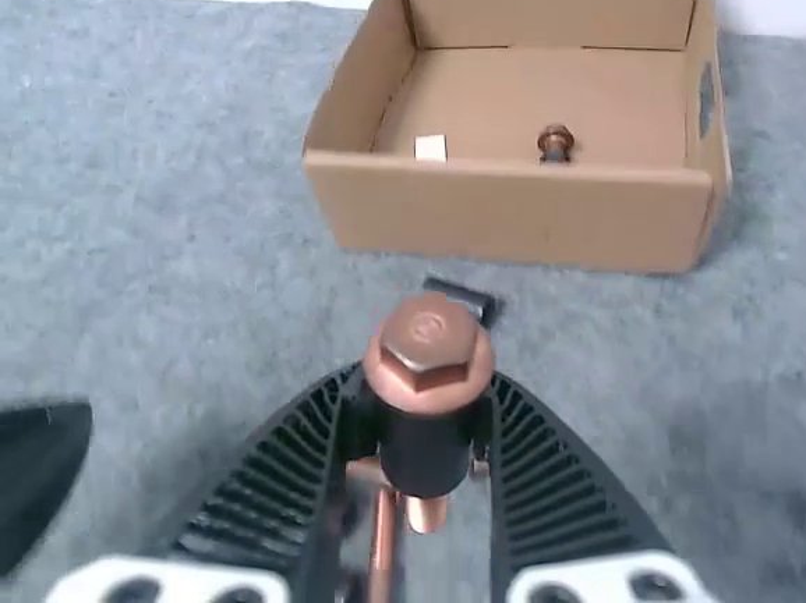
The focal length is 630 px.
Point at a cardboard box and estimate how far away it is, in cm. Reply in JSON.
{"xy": [478, 49], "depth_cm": 43.4}
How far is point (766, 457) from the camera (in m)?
0.26
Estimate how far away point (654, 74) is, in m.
0.40
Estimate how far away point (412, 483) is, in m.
0.12
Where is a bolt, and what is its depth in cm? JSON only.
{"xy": [555, 142], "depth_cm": 35.4}
